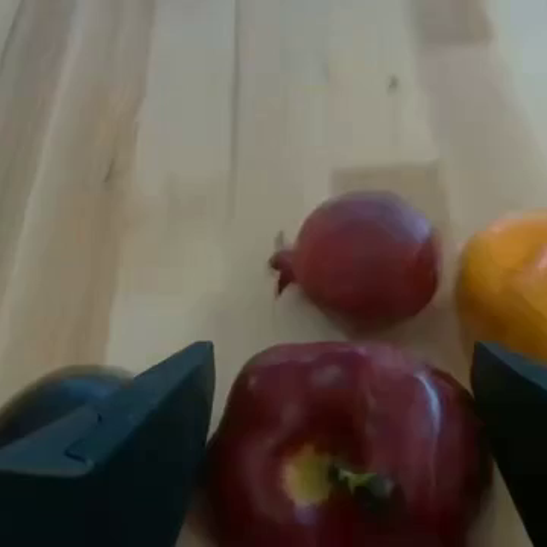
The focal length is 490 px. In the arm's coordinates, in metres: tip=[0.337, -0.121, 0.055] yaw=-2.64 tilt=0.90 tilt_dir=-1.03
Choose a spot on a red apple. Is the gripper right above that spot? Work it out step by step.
Red apple: pixel (341, 441)
Spot straight below the gripper: (352, 364)
Gap right in the image ≈ -0.003 m
Gap up in the image ≈ -0.019 m
Image right, in the arm's axes = (cos(yaw), sin(yaw)) = (cos(-2.64), sin(-2.64)) = (-0.877, -0.481)
Image up, in the arm's axes = (-sin(yaw), cos(yaw)) = (0.481, -0.877)
Move = gap right × image right + gap up × image up = -0.003 × (-0.877, -0.481) + (-0.019) × (0.481, -0.877) = (-0.007, 0.018) m
Target = tip + move = (0.337, -0.121) + (-0.007, 0.018) = (0.330, -0.103) m
Distance to move = √((-0.007)² + 0.018²) = 0.019 m
Lined up (within 0.02 m)? 0.019 < 0.02, so yes
